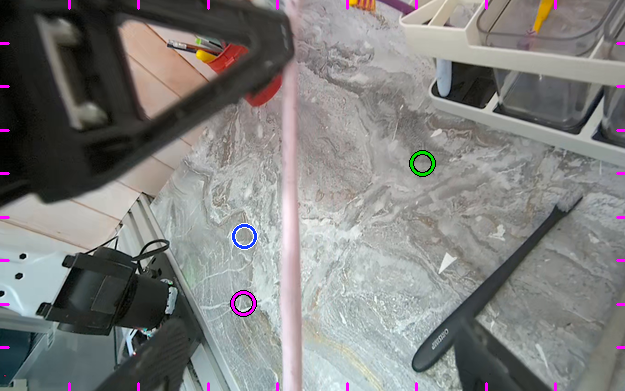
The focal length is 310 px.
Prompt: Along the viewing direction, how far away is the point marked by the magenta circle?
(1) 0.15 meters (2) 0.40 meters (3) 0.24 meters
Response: (2) 0.40 meters

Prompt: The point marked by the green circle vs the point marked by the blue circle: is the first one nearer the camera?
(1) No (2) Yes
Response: (2) Yes

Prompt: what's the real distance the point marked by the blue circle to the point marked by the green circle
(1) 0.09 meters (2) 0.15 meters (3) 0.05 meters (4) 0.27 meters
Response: (4) 0.27 meters

